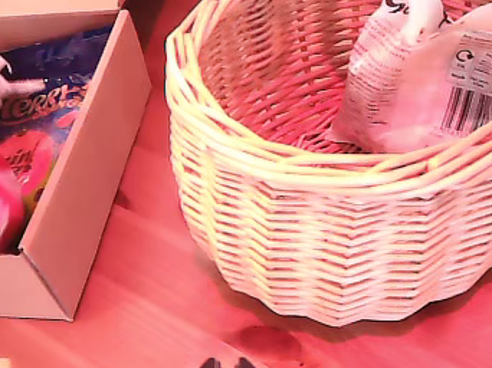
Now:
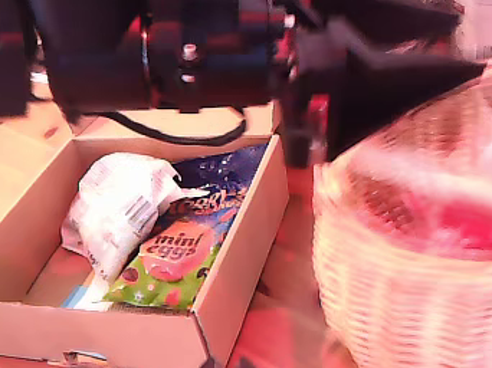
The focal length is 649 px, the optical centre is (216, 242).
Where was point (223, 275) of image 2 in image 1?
[63, 194]
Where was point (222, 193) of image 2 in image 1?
[63, 89]
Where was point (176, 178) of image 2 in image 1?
[4, 71]
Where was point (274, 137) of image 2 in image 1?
[121, 13]
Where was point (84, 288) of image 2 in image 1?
out of view
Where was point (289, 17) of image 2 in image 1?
out of view
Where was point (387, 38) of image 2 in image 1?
out of view
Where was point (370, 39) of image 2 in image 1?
out of view
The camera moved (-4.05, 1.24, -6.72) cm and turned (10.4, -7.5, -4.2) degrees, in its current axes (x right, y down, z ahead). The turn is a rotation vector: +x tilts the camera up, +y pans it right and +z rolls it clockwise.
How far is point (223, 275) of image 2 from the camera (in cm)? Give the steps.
Same point in image 1: (63, 194)
Lens distortion: small
With the camera's turn undone = (63, 194) rotated by (-10.4, 7.5, 4.2) degrees = (150, 304)
Shift in x = 150 − 223 = -73 px
Pixels from centre = 150 − 216 = -66 px
Depth = (focal length × move right − pixels from centre × move ahead) ÷ shift = (649 × (-4.05) − (-66) × (-6.72)) ÷ (-73) = (-2628.45 − 443.52) ÷ (-73) = -3071.97 ÷ (-73) = 42.1 cm
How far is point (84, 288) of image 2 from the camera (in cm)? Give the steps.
Same point in image 1: out of view, so can't triangulate
Estimated depth ≈ 51.8 cm
